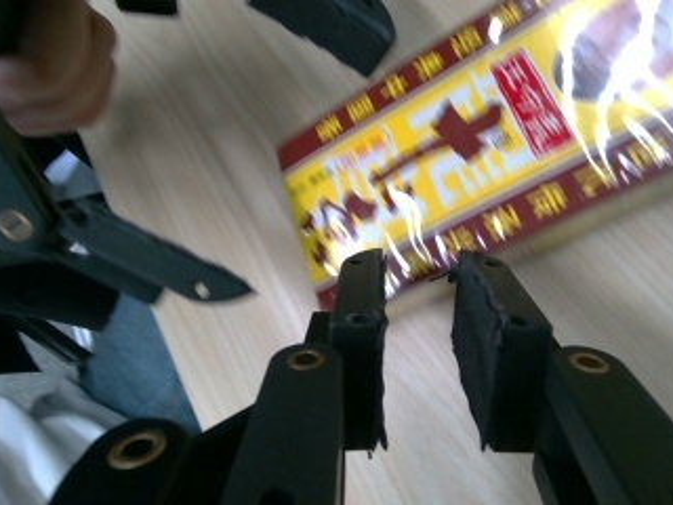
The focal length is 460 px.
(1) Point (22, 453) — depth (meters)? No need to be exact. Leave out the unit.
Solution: 0.27
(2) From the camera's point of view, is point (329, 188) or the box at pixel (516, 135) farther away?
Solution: point (329, 188)
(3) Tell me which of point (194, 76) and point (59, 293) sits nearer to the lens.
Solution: point (194, 76)
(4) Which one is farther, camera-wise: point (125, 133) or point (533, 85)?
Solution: point (125, 133)
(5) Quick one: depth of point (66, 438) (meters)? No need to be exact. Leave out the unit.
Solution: 0.28
